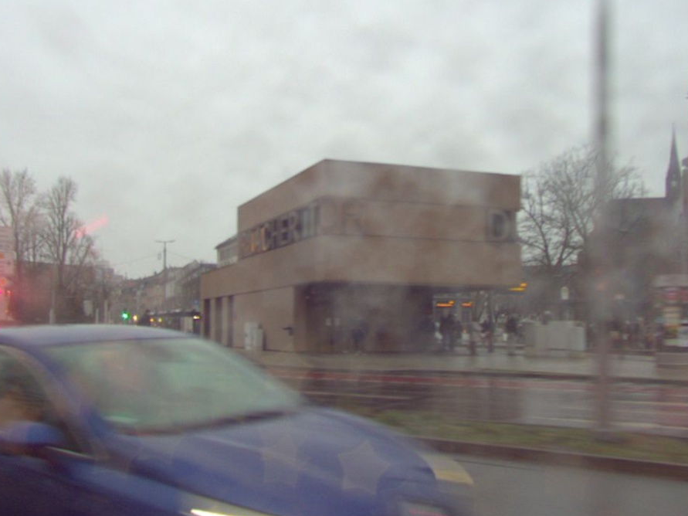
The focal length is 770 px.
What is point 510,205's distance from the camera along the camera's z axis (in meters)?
33.4

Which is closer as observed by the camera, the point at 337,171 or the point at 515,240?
the point at 337,171

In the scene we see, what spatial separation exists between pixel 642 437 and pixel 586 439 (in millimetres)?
821

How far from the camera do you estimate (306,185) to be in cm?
3196

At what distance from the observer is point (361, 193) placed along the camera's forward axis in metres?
30.8

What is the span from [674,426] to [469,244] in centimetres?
2169

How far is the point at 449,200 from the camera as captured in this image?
106 ft

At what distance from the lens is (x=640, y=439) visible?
8793 millimetres

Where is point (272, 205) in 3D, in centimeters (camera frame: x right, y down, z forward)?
(-342, -242, 3629)

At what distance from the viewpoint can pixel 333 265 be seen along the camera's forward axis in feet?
98.4

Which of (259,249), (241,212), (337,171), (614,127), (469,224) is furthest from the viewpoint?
(241,212)

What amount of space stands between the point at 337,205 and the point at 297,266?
375 cm

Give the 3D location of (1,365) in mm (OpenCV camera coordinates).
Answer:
(-1738, 528, 3769)

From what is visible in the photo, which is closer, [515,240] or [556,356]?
[556,356]

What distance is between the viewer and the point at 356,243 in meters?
30.5

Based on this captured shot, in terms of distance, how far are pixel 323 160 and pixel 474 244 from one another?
7.32m

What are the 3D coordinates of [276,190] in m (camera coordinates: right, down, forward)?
(-3.20, -3.04, 35.83)

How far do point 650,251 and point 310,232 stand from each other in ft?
191

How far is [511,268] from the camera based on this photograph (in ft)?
109

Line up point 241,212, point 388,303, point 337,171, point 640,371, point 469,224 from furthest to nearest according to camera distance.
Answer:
point 241,212 → point 388,303 → point 469,224 → point 337,171 → point 640,371

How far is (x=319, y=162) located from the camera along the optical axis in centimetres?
3067

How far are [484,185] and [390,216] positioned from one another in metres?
4.65
